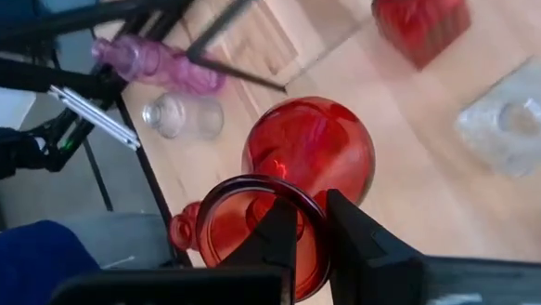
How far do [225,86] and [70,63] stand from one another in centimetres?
27.6

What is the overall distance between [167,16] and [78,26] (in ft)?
0.394

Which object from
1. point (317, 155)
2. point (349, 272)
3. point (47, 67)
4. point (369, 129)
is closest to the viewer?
point (349, 272)

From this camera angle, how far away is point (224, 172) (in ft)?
1.424

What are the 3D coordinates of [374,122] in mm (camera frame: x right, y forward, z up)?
(97, 278, 28)

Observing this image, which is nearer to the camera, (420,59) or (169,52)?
(420,59)

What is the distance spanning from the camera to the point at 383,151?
0.274 metres

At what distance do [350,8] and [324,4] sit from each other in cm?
3.3

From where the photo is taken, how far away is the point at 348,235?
0.073 m

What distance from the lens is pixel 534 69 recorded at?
6.46 inches

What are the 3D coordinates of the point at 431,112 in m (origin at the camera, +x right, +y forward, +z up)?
(0.137, 0.252, 0.034)

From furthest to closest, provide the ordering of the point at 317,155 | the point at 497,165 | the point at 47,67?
1. the point at 47,67
2. the point at 497,165
3. the point at 317,155

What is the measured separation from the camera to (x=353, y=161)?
0.134m

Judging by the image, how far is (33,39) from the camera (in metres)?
0.390

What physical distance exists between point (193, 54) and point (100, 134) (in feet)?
7.358

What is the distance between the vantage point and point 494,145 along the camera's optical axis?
0.545 ft

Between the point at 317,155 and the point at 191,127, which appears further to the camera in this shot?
the point at 191,127

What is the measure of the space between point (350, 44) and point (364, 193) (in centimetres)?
19.3

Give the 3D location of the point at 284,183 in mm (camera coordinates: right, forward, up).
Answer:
(4, 95, -10)

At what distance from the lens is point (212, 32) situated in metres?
0.203

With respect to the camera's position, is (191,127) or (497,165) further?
(191,127)

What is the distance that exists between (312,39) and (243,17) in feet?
0.366

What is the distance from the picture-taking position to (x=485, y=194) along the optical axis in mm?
233
